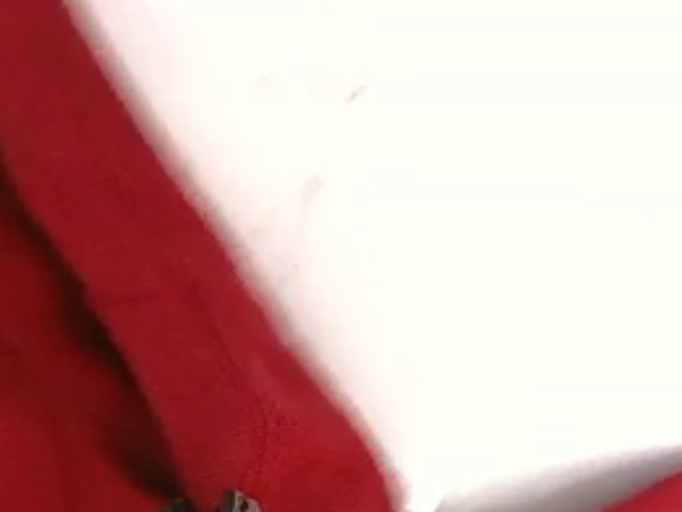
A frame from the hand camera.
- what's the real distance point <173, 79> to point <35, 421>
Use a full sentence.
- In the real scene, point <173, 79> and point <35, 421> are separated by 6.8 cm, point to point.
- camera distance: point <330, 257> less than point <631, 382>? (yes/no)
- yes
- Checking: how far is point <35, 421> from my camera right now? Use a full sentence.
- In this image, the depth of point <35, 421> is roughly 18.6 cm.
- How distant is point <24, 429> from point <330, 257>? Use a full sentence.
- The 3D distance between point <330, 257> and point <24, 429> comes to 6.9 cm.
